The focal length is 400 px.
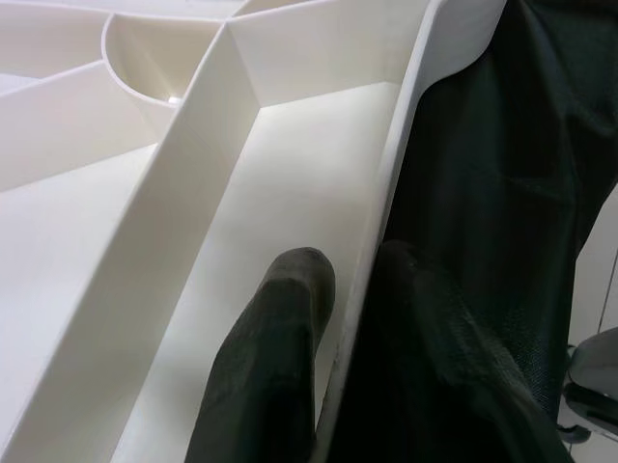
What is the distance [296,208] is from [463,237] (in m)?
0.05

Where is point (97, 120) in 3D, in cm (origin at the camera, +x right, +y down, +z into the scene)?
(-8.1, -4.1, 14.5)

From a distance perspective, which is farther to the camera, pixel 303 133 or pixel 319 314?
pixel 303 133

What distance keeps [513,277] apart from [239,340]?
73 millimetres

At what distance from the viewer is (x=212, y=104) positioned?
0.13 meters

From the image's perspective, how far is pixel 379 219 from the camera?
0.267ft

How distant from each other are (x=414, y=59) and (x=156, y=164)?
0.243ft

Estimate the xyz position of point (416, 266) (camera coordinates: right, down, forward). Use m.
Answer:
(0.019, 0.007, 0.074)

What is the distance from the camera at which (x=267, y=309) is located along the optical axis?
0.07 m

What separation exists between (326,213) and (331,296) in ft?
0.14

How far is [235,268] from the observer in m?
0.12

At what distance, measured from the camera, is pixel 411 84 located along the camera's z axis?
0.10 m

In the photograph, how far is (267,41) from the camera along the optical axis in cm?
13.4

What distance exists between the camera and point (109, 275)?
0.314ft

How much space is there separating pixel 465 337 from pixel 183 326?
0.09 m

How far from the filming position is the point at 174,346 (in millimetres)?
116

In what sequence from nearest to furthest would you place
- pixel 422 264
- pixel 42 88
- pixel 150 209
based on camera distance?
pixel 422 264, pixel 150 209, pixel 42 88

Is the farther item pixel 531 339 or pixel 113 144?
pixel 113 144

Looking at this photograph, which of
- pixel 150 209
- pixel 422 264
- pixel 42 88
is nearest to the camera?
pixel 422 264

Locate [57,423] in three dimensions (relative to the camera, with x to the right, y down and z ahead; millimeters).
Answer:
(-57, 43, 86)

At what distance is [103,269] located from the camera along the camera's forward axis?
0.09 metres

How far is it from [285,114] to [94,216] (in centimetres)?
8.5
